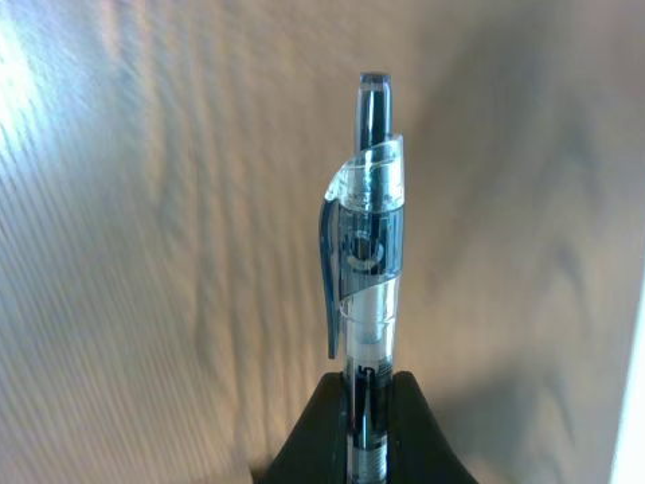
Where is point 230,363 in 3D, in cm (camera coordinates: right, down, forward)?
(-5.3, 7.1, 26.1)

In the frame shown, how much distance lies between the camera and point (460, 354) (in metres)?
0.308

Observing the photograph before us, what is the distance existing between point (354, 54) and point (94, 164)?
0.133 meters

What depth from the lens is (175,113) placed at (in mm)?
208

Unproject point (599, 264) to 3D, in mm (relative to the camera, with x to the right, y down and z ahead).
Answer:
(214, 17, 317)

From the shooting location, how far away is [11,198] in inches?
8.03

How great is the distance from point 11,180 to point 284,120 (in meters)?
0.122

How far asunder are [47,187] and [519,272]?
0.920 ft

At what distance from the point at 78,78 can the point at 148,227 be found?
7.1 cm

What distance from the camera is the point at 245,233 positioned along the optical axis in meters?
0.236

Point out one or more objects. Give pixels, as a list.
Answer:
- clear pen (366, 230)

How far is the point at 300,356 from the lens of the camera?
273 mm

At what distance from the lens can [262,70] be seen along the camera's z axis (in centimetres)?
21.1

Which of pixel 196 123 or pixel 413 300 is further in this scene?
pixel 413 300

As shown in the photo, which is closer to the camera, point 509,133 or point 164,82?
point 164,82

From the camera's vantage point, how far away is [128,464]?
0.267 meters

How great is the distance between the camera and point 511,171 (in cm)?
26.7

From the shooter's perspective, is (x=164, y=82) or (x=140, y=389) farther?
(x=140, y=389)
